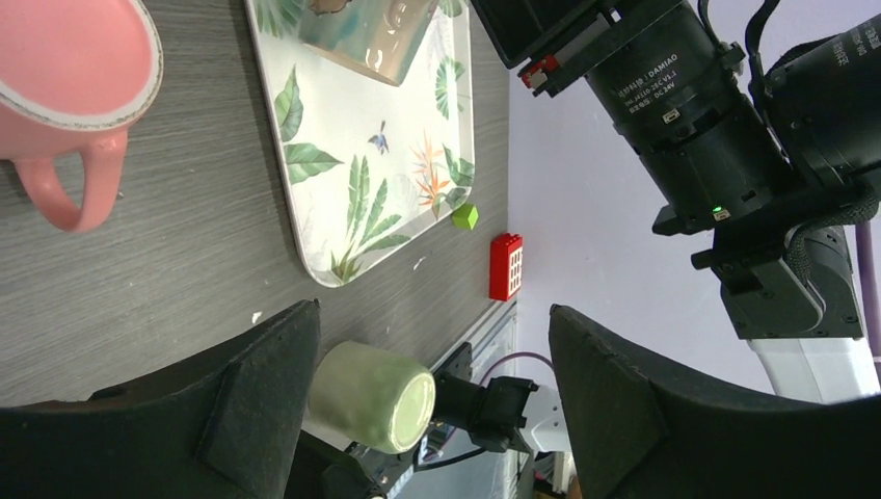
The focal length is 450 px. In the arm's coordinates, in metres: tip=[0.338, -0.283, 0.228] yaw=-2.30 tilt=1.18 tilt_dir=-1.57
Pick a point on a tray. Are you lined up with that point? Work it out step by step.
Tray: pixel (374, 139)
Where the gripper would land if lowered straight down: (109, 248)
Gap right in the picture ≈ 0.230 m
Gap up in the picture ≈ 0.066 m
Picture right, in the arm's axes = (cos(yaw), sin(yaw)) = (cos(-2.30), sin(-2.30)) = (-0.666, -0.746)
Picture up, in the arm's axes = (-sin(yaw), cos(yaw)) = (0.746, -0.666)
Move = gap right × picture right + gap up × picture up = 0.230 × (-0.666, -0.746) + 0.066 × (0.746, -0.666) = (-0.104, -0.216) m
Target = tip + move = (0.338, -0.283) + (-0.104, -0.216) = (0.234, -0.499) m
Length of the move = √((-0.104)² + (-0.216)²) = 0.240 m
Lined up (within 0.02 m)? 0.240 ≥ 0.02, so no
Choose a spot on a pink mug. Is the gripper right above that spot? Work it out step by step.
Pink mug: pixel (81, 49)
Where the gripper would land if lowered straight down: (109, 248)
Gap right in the picture ≈ -0.046 m
Gap up in the picture ≈ 0.083 m
Picture right, in the arm's axes = (cos(yaw), sin(yaw)) = (cos(-2.30), sin(-2.30)) = (-0.666, -0.746)
Picture up, in the arm's axes = (-sin(yaw), cos(yaw)) = (0.746, -0.666)
Move = gap right × picture right + gap up × picture up = -0.046 × (-0.666, -0.746) + 0.083 × (0.746, -0.666) = (0.093, -0.021) m
Target = tip + move = (0.338, -0.283) + (0.093, -0.021) = (0.431, -0.304) m
Length of the move = √(0.093² + (-0.021)²) = 0.095 m
Lined up (within 0.02 m)? 0.095 ≥ 0.02, so no
